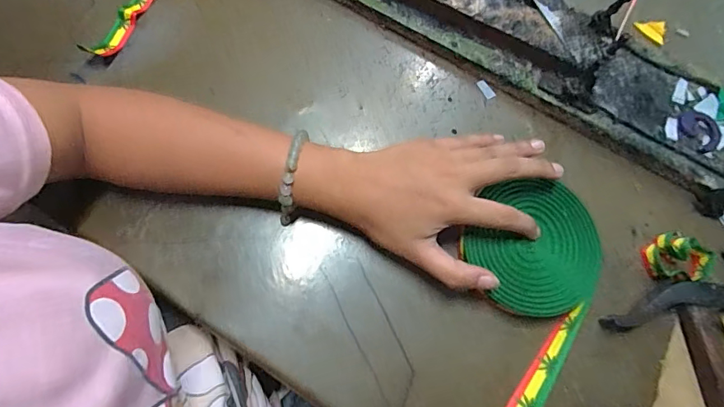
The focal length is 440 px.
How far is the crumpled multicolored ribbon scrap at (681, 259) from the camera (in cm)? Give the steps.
Edges: (640, 256), (714, 256)
Actual size ≈ 5.7 cm
Size in the image = 714 - 640 = 74 px
Distance = focal length * actual size / size in the image = 440 * 5.7 / 74 = 33.9 cm
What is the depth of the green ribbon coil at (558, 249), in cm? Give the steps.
Edges: (459, 249), (601, 249)
Actual size ≈ 10.8 cm
Size in the image = 601 - 459 = 142 px
Distance = focal length * actual size / size in the image = 440 * 10.8 / 142 = 33.5 cm
